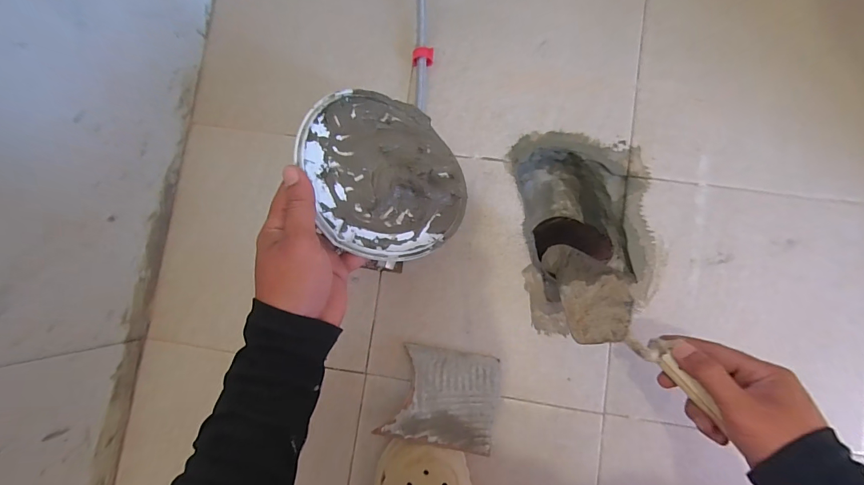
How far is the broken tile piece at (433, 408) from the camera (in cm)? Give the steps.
Endpoints: (374, 430), (490, 453)
Physical span: about 13.9 cm
Span in the image = sqrt((490 - 374)^2 + (453 - 430)^2) = 118 px
Focal length: about 380 px
Distance from the camera = focal length * physical span / span in the image = 380 * 13.9 / 118 = 44.8 cm
